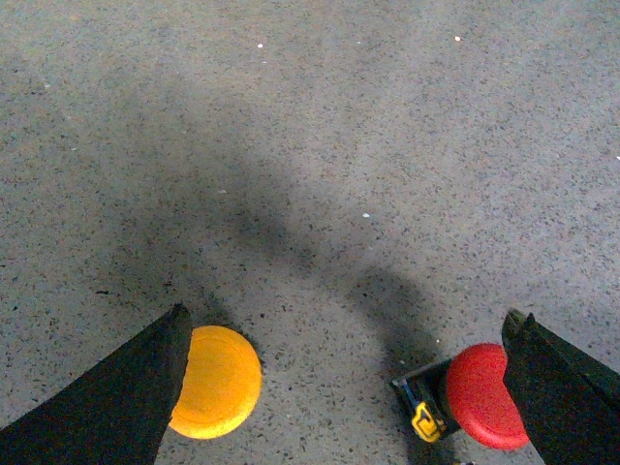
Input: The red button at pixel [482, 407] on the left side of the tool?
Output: No
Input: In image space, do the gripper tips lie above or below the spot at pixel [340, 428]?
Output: Above
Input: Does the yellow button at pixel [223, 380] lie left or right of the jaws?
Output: left
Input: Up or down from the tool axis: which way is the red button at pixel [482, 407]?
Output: Down
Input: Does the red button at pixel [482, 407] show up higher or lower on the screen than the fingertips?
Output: Lower
